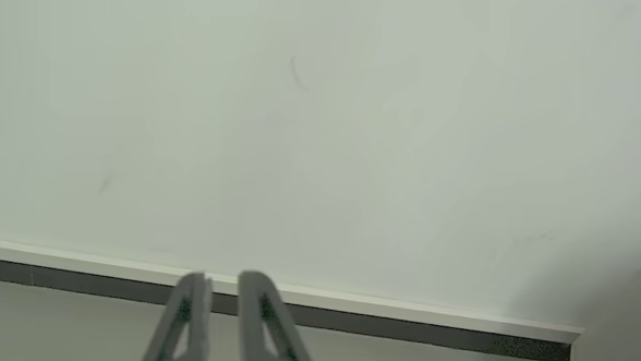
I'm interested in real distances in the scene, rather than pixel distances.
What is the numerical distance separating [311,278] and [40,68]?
0.458 m

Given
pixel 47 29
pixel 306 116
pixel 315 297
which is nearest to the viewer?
pixel 47 29

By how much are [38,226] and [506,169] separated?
61.9cm

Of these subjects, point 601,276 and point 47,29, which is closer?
point 47,29

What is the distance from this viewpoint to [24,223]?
26.45 inches

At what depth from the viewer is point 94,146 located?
2.081 feet

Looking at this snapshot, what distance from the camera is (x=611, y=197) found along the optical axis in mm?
767

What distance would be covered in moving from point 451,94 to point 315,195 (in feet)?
0.649

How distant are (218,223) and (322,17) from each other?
288 mm

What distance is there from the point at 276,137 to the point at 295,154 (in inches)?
1.31

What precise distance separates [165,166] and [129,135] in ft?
0.194

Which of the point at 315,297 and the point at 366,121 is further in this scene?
the point at 315,297

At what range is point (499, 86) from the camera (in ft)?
2.195

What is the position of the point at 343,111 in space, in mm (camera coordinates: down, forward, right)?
(-79, 658, 24)

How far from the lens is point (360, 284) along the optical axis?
0.795 m

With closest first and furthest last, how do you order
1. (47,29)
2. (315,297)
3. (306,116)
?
(47,29) < (306,116) < (315,297)

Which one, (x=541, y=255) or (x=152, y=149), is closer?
(x=152, y=149)

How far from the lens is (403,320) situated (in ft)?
2.711

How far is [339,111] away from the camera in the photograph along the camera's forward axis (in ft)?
2.156

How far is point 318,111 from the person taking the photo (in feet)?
2.145

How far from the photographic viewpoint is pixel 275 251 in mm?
749

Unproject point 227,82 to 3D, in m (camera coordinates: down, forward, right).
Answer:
(-0.113, 0.620, -0.108)

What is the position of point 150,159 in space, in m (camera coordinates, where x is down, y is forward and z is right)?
(-0.028, 0.652, -0.213)
